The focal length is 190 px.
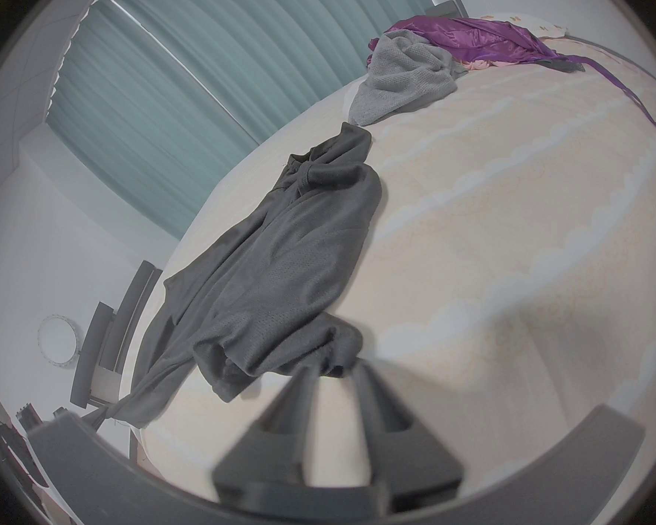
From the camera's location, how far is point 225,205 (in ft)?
1.67

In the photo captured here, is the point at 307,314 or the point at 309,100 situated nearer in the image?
the point at 307,314

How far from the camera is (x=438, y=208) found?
11.4cm

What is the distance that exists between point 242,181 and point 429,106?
0.57 m

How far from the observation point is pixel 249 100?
1.07m

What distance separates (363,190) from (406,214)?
0.04 meters

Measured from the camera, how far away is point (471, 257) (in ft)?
0.29

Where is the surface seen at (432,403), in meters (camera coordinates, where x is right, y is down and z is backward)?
(0.045, 0.061, -0.066)

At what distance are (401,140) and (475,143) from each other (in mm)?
81

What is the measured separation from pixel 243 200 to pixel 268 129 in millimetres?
1255

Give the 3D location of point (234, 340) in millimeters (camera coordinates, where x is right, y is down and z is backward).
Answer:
(-55, 46, -102)

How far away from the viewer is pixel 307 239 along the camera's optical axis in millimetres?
133

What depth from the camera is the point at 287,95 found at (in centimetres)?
107.4

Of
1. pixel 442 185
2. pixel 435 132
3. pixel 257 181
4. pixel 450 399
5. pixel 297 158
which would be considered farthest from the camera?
pixel 257 181

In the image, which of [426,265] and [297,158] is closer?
[426,265]

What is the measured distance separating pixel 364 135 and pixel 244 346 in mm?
253

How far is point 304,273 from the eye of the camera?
121mm

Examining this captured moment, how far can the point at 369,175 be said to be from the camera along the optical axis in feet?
0.50

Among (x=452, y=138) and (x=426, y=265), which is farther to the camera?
(x=452, y=138)

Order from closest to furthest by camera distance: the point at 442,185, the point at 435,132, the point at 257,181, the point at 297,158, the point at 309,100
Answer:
the point at 442,185, the point at 435,132, the point at 297,158, the point at 257,181, the point at 309,100

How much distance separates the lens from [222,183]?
1044 mm

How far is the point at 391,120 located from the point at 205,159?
1.78 metres

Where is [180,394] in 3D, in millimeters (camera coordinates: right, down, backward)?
(-176, 157, -167)
